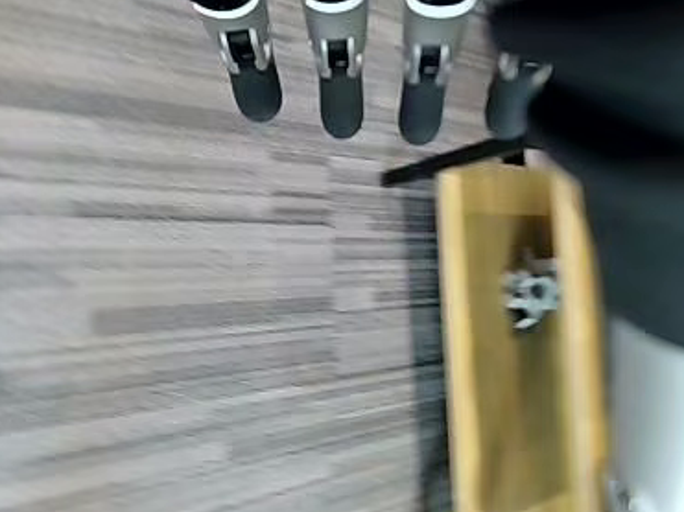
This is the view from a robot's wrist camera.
[request] Need the camera-distance difference: the spot at pixel [380, 157] minus the spot at pixel [227, 131].
1) 4.5cm 2) 12.0cm 3) 7.3cm 4) 19.6cm
[reply] 2
[request] Is the spot at pixel [336, 196] nearer the camera than the spot at pixel [159, 140] is?
1) Yes 2) No
[reply] 2
[request] So how far away from us is the spot at pixel [163, 282] in this picture?
1) 64.2cm 2) 131.7cm
[reply] 1
[request] the camera and the spot at pixel [262, 223] more than 160cm apart?
1) No 2) Yes
[reply] 1
[request] I want to know how far the spot at pixel [270, 398] is from the camera.
1) 70.4cm 2) 21.4cm 3) 38.8cm
[reply] 1
[request] I want to know how far the spot at pixel [163, 282] is from the spot at pixel [227, 131].
1) 38.2cm 2) 54.5cm 3) 26.8cm 4) 18.8cm
[reply] 4
[request] Distance from the spot at pixel [336, 196] to the spot at pixel [270, 398]?
1) 12.2cm 2) 26.7cm 3) 8.3cm 4) 18.1cm
[reply] 2
